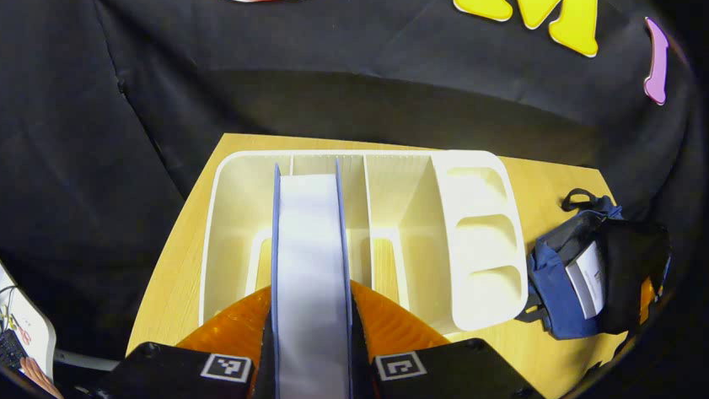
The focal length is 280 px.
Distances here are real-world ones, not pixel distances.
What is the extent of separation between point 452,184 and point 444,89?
255 mm

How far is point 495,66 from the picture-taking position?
0.39 meters

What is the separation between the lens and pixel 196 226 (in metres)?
0.39

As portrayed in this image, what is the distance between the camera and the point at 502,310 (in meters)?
0.24

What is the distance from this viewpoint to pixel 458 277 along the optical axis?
252mm

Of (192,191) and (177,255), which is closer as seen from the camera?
(177,255)

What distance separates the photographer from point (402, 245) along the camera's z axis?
416 millimetres

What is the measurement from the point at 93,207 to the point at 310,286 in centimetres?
67.7

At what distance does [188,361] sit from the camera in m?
0.06

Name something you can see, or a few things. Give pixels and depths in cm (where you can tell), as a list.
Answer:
- blue schoolbag (565, 277)
- cream bookshelf (405, 231): 41.5 cm
- blue-covered book (311, 289): 12.2 cm

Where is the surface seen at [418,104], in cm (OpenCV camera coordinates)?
(13.0, -20.3, 47.6)

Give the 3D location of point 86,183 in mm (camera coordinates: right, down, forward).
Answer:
(-609, -22, 378)

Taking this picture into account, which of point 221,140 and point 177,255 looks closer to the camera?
point 177,255

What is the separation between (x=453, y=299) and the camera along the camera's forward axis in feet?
0.79

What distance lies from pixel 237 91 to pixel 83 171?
1.406ft

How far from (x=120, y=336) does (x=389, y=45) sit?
1.32 metres

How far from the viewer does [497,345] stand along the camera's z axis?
32.0 centimetres

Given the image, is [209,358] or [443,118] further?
[443,118]
